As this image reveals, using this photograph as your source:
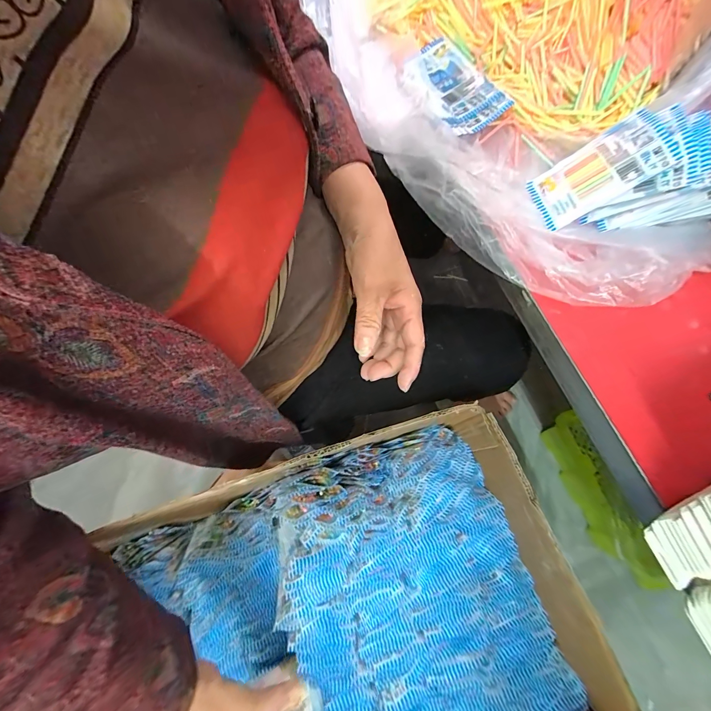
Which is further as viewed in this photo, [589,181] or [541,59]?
[541,59]

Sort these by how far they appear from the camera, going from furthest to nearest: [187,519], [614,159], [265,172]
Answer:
1. [187,519]
2. [614,159]
3. [265,172]

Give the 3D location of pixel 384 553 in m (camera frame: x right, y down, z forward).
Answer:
(0.035, 0.237, 0.396)

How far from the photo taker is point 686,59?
31.4 cm

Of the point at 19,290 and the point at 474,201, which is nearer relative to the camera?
the point at 19,290

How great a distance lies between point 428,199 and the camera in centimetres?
34.1

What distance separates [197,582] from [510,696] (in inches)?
16.08

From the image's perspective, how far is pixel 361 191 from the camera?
29.5 cm

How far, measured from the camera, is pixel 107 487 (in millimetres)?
769

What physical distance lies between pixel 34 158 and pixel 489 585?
515 millimetres

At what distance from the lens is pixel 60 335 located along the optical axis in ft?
0.452

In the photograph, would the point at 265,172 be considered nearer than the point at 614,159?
Yes

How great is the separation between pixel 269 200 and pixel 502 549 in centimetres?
45.0

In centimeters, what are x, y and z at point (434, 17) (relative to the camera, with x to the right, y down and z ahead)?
(9.7, -41.3, 40.6)

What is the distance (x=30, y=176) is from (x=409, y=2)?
50.1 centimetres

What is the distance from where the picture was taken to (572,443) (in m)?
0.743

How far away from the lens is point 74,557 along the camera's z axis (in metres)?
0.271

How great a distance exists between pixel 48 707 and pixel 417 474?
365mm

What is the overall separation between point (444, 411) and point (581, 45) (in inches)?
17.73

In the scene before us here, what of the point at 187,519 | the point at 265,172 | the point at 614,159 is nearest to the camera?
the point at 265,172

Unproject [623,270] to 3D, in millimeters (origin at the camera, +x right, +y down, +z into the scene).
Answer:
(214, -68, 265)

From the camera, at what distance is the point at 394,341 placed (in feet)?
1.081

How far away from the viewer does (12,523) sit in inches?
8.73
